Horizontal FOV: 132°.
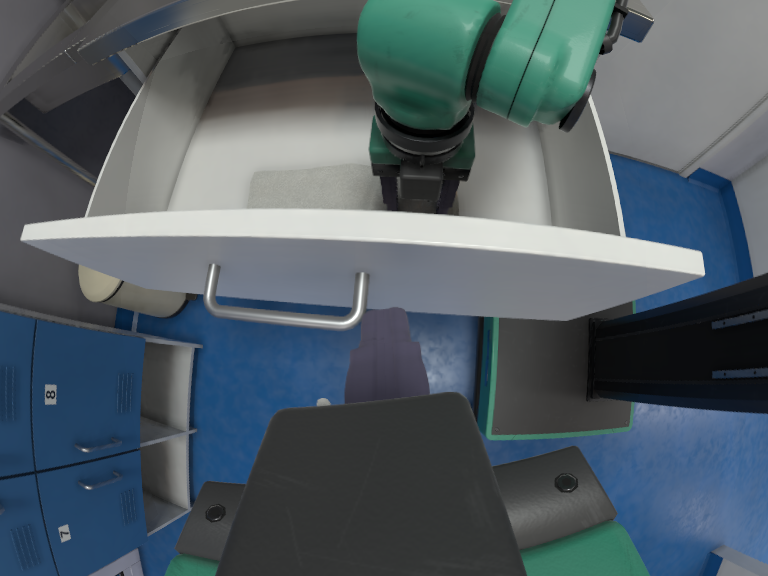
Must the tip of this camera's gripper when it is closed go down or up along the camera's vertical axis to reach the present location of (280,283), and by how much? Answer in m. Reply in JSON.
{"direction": "up", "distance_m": 0.022}

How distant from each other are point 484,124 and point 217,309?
41.5 centimetres

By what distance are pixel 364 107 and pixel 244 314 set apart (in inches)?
14.23

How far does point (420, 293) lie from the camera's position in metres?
0.282

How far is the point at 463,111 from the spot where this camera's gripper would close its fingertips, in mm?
137

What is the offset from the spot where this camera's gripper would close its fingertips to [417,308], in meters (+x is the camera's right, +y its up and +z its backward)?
(0.036, -0.004, -0.194)

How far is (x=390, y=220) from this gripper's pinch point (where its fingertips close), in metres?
0.053

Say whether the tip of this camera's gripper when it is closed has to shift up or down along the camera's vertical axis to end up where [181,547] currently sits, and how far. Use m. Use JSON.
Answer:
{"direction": "down", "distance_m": 0.030}

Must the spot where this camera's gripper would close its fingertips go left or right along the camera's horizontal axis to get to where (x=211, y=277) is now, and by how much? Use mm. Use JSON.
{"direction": "left", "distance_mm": 134}

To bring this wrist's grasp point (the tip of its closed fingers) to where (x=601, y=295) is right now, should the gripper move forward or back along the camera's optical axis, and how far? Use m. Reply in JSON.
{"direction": "forward", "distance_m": 0.065}

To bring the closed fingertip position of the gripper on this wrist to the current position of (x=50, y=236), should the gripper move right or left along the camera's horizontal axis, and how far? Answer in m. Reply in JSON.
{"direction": "left", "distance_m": 0.295}

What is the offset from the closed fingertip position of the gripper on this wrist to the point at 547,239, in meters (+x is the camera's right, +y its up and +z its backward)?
(0.086, 0.044, 0.006)

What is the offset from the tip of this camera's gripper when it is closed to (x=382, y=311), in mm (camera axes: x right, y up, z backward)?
(-2, 7, 6)

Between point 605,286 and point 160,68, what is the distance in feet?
1.933

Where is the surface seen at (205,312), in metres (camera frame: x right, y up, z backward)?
(-0.625, -0.086, -1.056)

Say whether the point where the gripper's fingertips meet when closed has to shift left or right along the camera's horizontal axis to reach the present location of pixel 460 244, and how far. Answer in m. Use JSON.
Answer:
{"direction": "right", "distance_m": 0.038}

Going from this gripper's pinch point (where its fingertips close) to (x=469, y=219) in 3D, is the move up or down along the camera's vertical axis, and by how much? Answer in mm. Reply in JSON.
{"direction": "up", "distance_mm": 53}

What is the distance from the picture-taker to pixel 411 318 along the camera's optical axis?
101.5 centimetres

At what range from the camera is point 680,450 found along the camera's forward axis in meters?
0.835

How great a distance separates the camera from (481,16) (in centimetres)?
11.3
